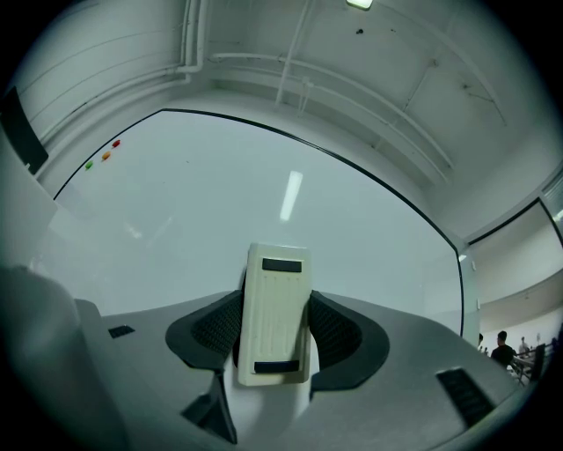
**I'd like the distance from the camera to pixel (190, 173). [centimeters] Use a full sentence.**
Pixel (190, 173) has a depth from the camera of 17 centimeters.

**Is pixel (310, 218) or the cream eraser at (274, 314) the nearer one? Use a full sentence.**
Measured from the camera, the closer of pixel (310, 218) and the cream eraser at (274, 314) is the cream eraser at (274, 314).

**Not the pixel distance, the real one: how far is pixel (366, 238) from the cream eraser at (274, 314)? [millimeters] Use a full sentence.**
The 3D distance between pixel (366, 238) and the cream eraser at (274, 314) comes to 160 millimeters.

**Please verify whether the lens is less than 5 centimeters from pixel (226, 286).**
Nope.

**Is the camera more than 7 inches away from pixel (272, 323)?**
Nope.

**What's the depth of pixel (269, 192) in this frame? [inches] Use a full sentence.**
The distance between the lens and pixel (269, 192) is 7 inches.

